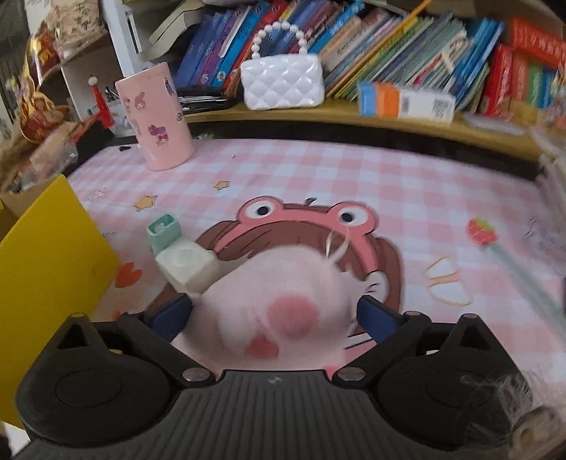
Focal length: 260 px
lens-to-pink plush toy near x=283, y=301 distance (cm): 11.0
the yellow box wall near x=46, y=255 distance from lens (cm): 15.9
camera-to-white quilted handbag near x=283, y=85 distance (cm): 35.5
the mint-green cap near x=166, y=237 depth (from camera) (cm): 18.2
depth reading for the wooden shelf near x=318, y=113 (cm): 36.1
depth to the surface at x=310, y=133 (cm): 39.6
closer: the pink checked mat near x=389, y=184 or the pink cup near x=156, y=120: pink checked mat
